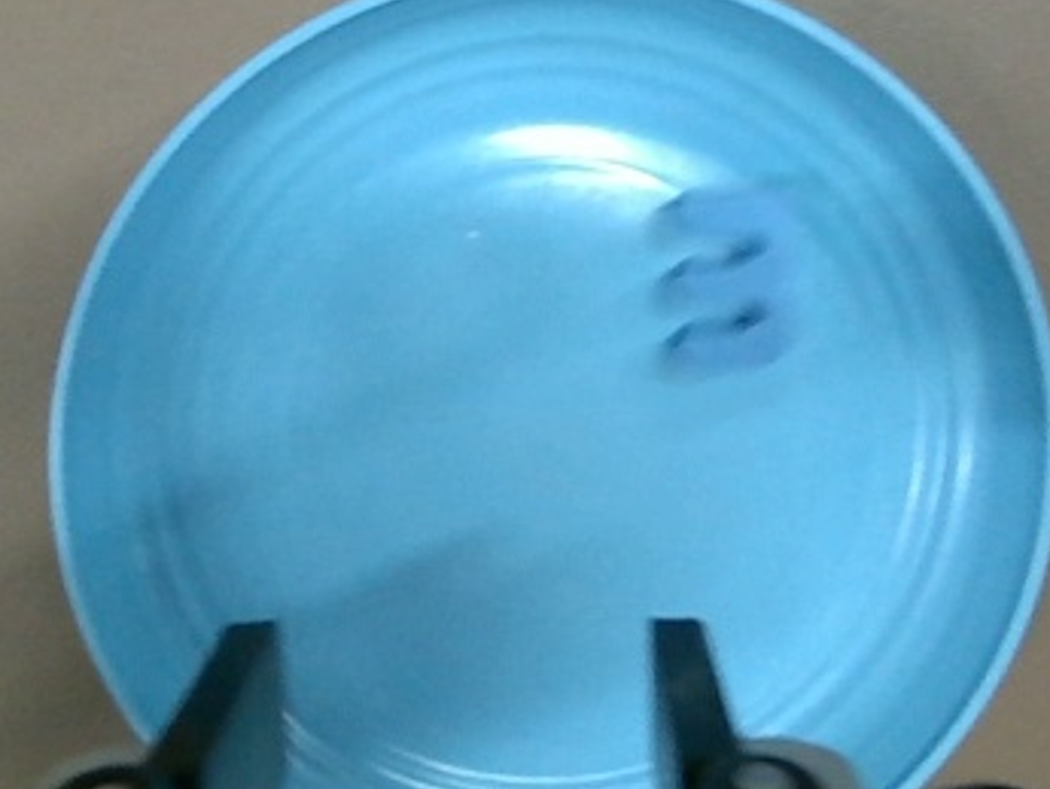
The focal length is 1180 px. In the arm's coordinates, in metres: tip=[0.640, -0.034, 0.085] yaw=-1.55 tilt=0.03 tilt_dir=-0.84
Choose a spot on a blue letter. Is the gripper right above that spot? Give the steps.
Blue letter: at (722, 281)
Going straight down, the gripper lands at: (479, 488)
Gap right in the image ~ 0.051 m
Gap up in the image ~ 0.043 m
Image right, in the arm's axes = (cos(yaw), sin(yaw)) = (cos(-1.55), sin(-1.55)) = (0.021, -1.000)
Image up, in the arm's axes = (-sin(yaw), cos(yaw)) = (1.000, 0.021)
Move = gap right * image right + gap up * image up = 0.051 * (0.021, -1.000) + 0.043 * (1.000, 0.021) = (0.044, -0.050) m
New position = tip + move = (0.640, -0.034) + (0.044, -0.050) = (0.684, -0.084) m
Length of the move = sqrt(0.044**2 + (-0.050)**2) = 0.067 m
Lined up (within 0.02 m)? 0.067 >= 0.02, so no
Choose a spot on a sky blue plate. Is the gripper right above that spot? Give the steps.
Sky blue plate: at (385, 421)
Going straight down, the gripper lands at: (479, 488)
Gap right in the image ~ -0.019 m
Gap up in the image ~ 0.014 m
Image right, in the arm's axes = (cos(yaw), sin(yaw)) = (cos(-1.55), sin(-1.55)) = (0.021, -1.000)
Image up, in the arm's axes = (-sin(yaw), cos(yaw)) = (1.000, 0.021)
Move = gap right * image right + gap up * image up = -0.019 * (0.021, -1.000) + 0.014 * (1.000, 0.021) = (0.014, 0.019) m
New position = tip + move = (0.640, -0.034) + (0.014, 0.019) = (0.654, -0.015) m
Length of the move = sqrt(0.014**2 + 0.019**2) = 0.024 m
Lined up (within 0.02 m)? 0.024 >= 0.02, so no
